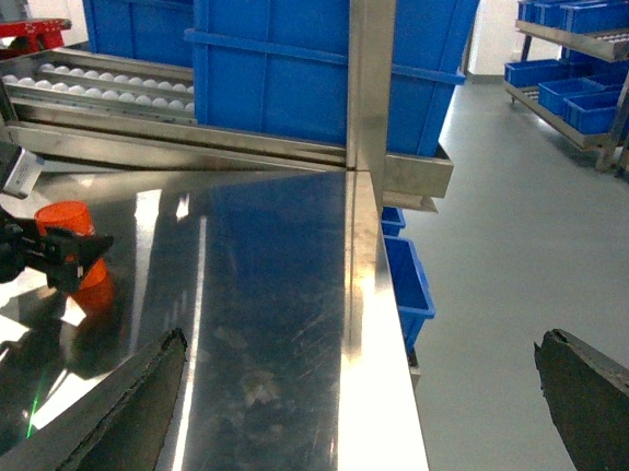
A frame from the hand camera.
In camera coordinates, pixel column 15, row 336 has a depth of 0.398 m.
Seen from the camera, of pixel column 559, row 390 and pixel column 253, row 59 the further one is pixel column 253, row 59.
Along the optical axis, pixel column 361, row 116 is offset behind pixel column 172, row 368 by 0.601 m.
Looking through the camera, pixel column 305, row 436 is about 0.307 m away.
